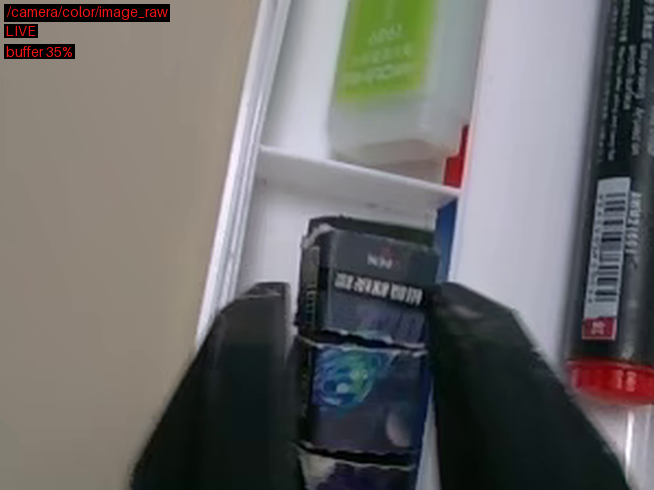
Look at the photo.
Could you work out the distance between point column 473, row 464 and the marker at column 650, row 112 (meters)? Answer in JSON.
{"answer_m": 0.096}

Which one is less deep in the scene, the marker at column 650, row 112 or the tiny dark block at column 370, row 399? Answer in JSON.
{"answer": "tiny dark block"}

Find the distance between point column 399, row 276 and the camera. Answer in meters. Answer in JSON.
{"answer_m": 0.117}

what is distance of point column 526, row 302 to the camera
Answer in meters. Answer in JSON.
{"answer_m": 0.161}

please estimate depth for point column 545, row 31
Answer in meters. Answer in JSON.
{"answer_m": 0.174}

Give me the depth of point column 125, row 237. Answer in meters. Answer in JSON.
{"answer_m": 0.150}

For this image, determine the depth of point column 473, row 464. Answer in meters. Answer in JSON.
{"answer_m": 0.091}

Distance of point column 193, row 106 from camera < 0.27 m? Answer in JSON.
{"answer": true}

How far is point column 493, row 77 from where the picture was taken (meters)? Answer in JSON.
{"answer_m": 0.169}

